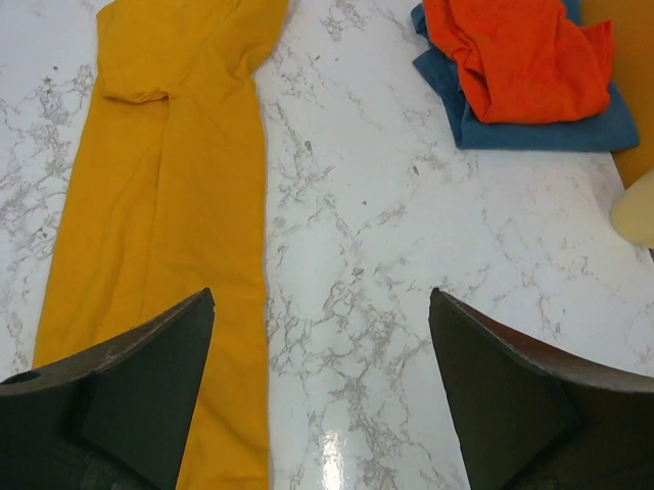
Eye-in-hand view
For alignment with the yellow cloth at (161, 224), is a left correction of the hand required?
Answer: Yep
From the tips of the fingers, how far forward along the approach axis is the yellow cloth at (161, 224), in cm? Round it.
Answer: 19 centimetres
